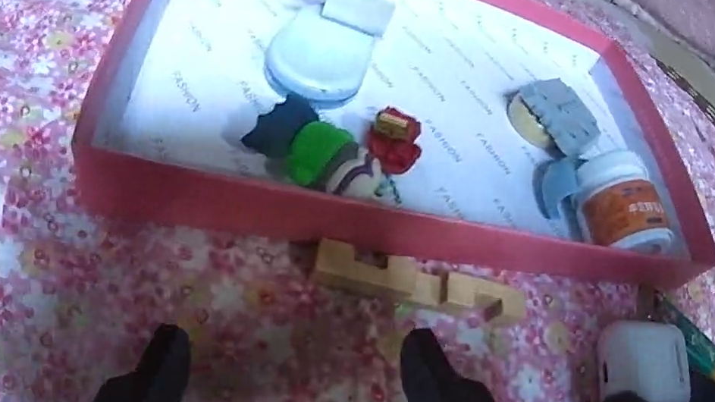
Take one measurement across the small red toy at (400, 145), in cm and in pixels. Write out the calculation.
True size ≈ 2.2 cm
Opposite edges: (369, 129), (420, 156)
Apparent size = √((420 - 369)² + (156 - 129)²) = 58 px
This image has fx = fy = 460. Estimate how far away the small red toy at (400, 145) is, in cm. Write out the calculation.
Depth = focal length × true size / apparent size = 460 × 2.2 / 58 = 17.4 cm
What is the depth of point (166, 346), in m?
0.10
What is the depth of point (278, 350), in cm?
13.1
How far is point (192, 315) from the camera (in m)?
0.13
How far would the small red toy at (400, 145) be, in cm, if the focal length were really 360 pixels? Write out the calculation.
Depth = focal length × true size / apparent size = 360 × 2.2 / 58 = 13.7 cm
